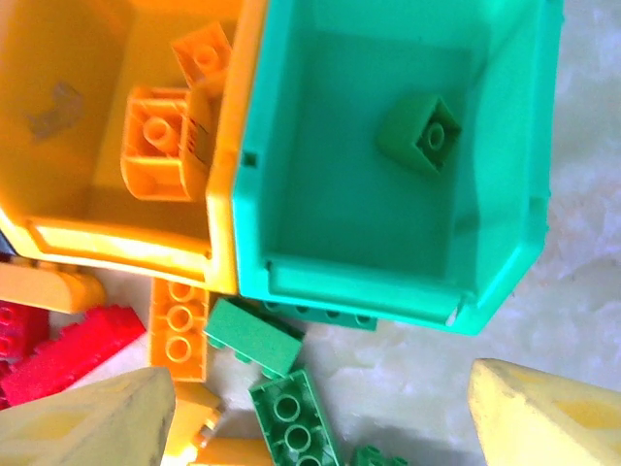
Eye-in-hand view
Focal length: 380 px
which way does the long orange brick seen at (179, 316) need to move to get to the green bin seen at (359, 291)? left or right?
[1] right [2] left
[1]
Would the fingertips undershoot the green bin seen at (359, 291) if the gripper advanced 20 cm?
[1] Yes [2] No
[2]
